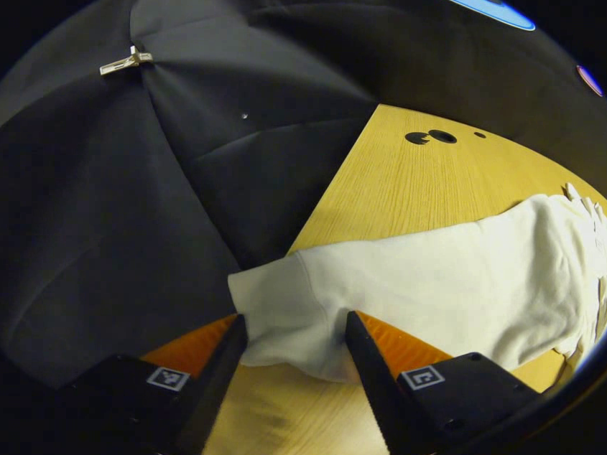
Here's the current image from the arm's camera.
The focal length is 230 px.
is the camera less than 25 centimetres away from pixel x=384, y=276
yep
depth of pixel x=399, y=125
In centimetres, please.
It's about 38.7 centimetres away.
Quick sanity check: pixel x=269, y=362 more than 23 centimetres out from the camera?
nope
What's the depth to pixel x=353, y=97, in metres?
Roughly 0.440 metres from the viewpoint.
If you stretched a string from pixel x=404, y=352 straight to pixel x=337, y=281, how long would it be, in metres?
They're about 0.082 metres apart.
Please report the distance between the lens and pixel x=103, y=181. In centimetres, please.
Looks like 27.2 centimetres.
